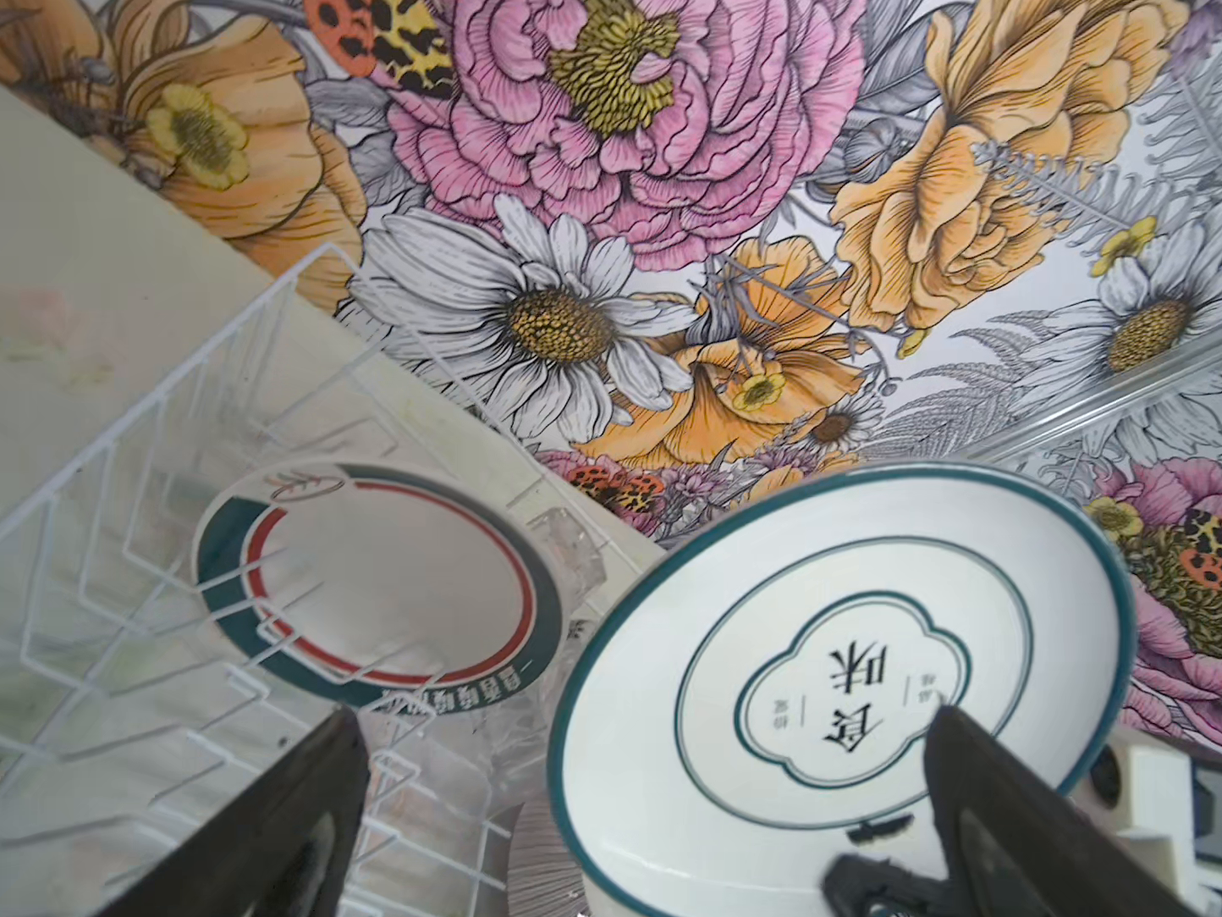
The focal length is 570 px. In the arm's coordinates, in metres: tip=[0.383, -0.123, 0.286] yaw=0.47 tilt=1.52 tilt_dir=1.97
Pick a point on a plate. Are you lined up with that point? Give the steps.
Plate: pixel (903, 588)
Spot straight below the gripper: below the image
Gap right in the image ~ 0.070 m
Gap up in the image ~ 0.063 m
Image right, in the arm's axes = (cos(yaw), sin(yaw)) = (cos(0.47), sin(0.47)) = (0.892, 0.453)
Image up, in the arm's axes = (-sin(yaw), cos(yaw)) = (-0.453, 0.892)
Move = gap right * image right + gap up * image up = 0.070 * (0.892, 0.453) + 0.063 * (-0.453, 0.892) = (0.034, 0.088) m
New position = tip + move = (0.383, -0.123) + (0.034, 0.088) = (0.417, -0.035) m
Distance to move = sqrt(0.034**2 + 0.088**2) = 0.094 m
Lined up (within 0.02 m)? 0.094 >= 0.02, so no
